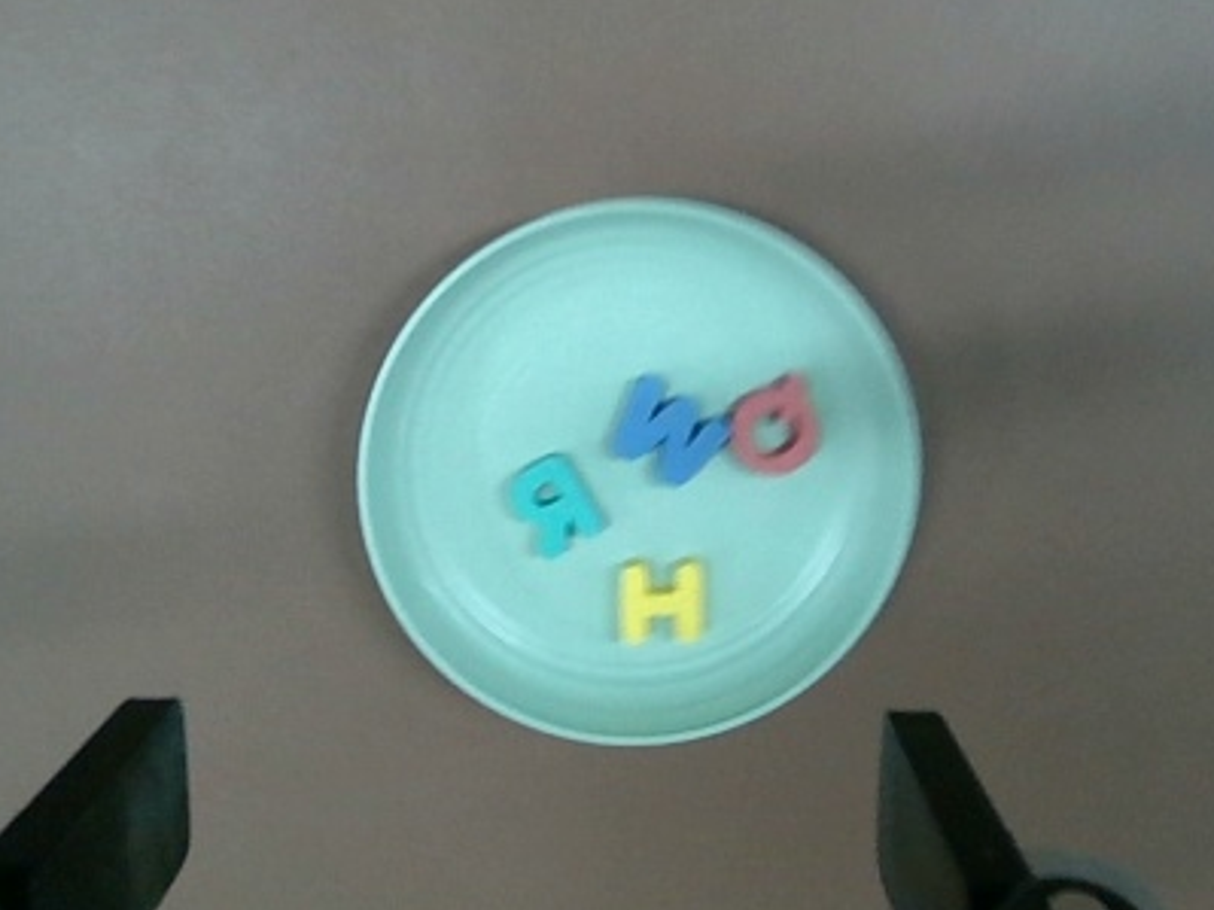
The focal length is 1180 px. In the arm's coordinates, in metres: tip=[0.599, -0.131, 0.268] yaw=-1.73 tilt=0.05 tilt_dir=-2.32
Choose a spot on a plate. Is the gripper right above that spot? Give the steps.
Plate: pixel (640, 442)
Where the gripper would land: (552, 402)
Offset right in the image ~ 0.032 m
Offset up in the image ~ -0.015 m
Image right, in the arm's axes = (cos(yaw), sin(yaw)) = (cos(-1.73), sin(-1.73)) = (-0.159, -0.987)
Image up, in the arm's axes = (-sin(yaw), cos(yaw)) = (0.987, -0.159)
Move = offset right * image right + offset up * image up = 0.032 * (-0.159, -0.987) + (-0.015) * (0.987, -0.159) = (-0.020, -0.029) m
New position = tip + move = (0.599, -0.131) + (-0.020, -0.029) = (0.579, -0.160) m
Distance to move = sqrt((-0.020)**2 + (-0.029)**2) = 0.035 m
Lined up (within 0.02 m)? 0.035 >= 0.02, so no
